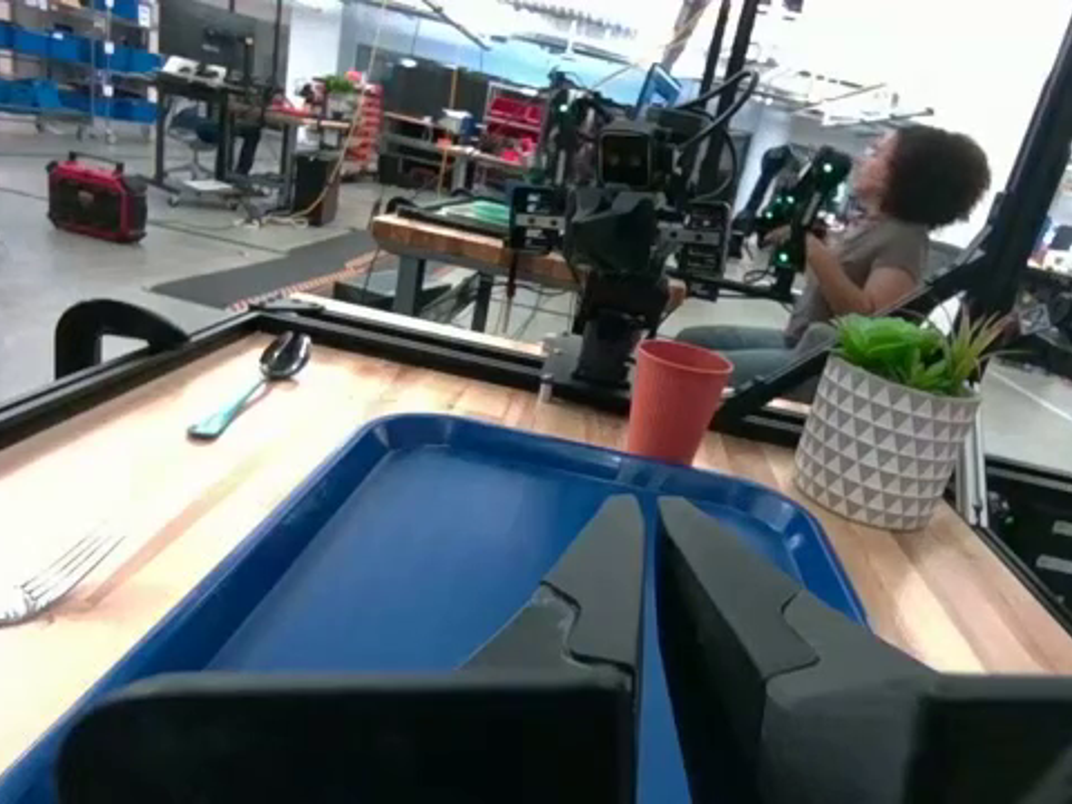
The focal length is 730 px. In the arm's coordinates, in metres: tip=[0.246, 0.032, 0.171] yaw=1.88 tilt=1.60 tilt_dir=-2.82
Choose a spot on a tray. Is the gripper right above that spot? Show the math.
Tray: at (374, 566)
Going straight down, the gripper lands: below the picture
Gap right in the picture ≈ -0.104 m
Gap up in the picture ≈ 0.264 m
Picture right, in the arm's axes = (cos(yaw), sin(yaw)) = (cos(1.88), sin(1.88)) = (-0.304, 0.953)
Picture up, in the arm's axes = (-sin(yaw), cos(yaw)) = (-0.953, -0.304)
Move = gap right × picture right + gap up × picture up = -0.104 × (-0.304, 0.953) + 0.264 × (-0.953, -0.304) = (-0.220, -0.179) m
Target = tip + move = (0.246, 0.032) + (-0.220, -0.179) = (0.026, -0.147) m
Length of the move = √((-0.220)² + (-0.179)²) = 0.284 m
Lined up (within 0.02 m)? 0.284 ≥ 0.02, so no
